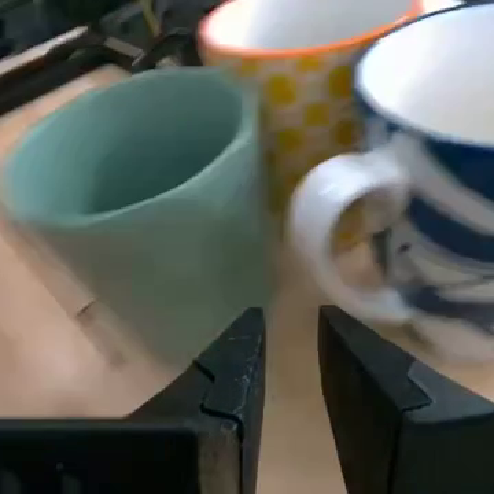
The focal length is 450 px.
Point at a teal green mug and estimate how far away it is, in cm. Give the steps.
Location: (133, 190)
Opposite edges: (76, 100), (268, 286)
Span in the image = √((268 − 76)² + (286 − 100)²) = 267 px
Actual span ≈ 10.6 cm
Distance = focal length × actual span / span in the image = 450 × 10.6 / 267 = 17.9 cm
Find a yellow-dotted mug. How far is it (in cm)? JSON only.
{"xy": [306, 70], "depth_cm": 14.7}
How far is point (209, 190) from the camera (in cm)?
12.7
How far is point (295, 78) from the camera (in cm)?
14.9
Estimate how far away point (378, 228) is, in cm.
13.0
